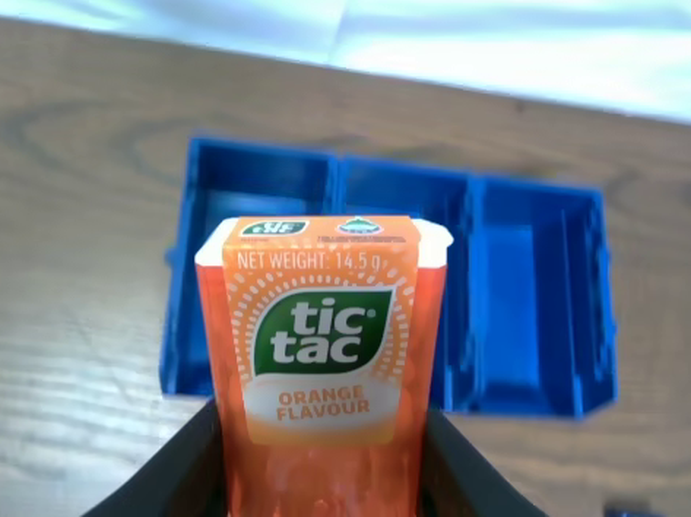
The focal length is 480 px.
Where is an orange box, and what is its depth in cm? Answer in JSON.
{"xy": [320, 284], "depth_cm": 7.3}
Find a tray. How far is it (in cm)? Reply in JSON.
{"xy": [525, 339], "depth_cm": 39.0}
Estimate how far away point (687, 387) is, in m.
0.41
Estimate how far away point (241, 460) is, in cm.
8.3
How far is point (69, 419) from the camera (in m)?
0.33
